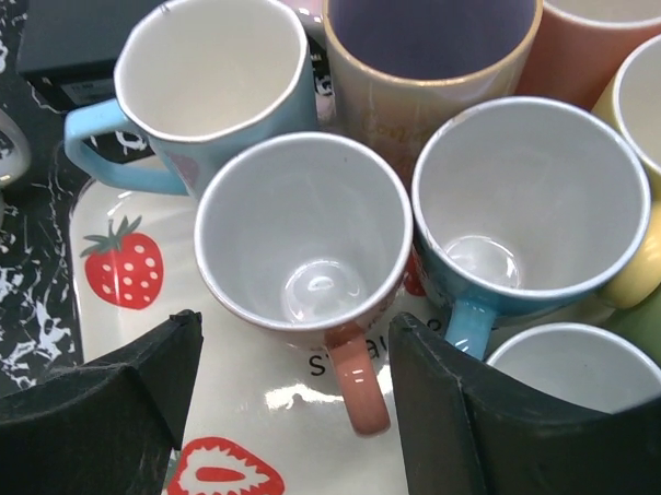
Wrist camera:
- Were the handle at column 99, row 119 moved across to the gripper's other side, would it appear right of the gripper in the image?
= yes
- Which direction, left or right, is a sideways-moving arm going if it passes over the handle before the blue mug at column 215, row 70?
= right
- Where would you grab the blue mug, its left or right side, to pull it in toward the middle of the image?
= right
